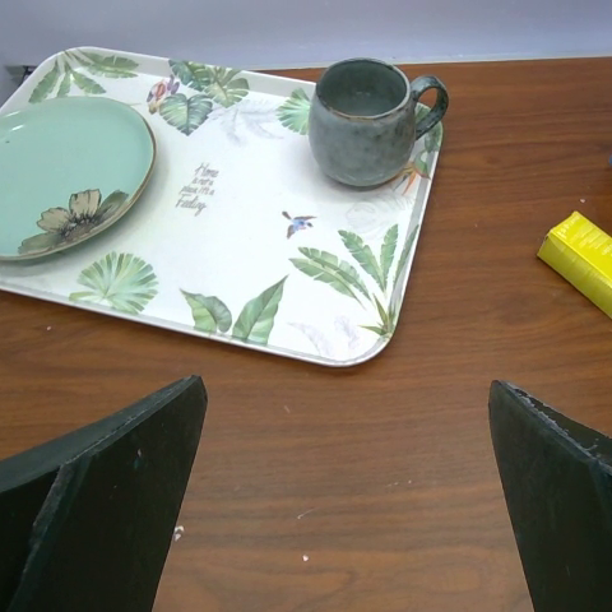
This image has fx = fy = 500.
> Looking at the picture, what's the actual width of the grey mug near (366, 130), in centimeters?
9.7 cm
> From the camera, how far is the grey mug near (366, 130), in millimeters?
400 mm
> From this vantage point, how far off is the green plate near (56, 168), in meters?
0.467 m
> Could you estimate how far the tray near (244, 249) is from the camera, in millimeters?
436 mm
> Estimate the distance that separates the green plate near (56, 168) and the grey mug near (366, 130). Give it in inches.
11.9 in
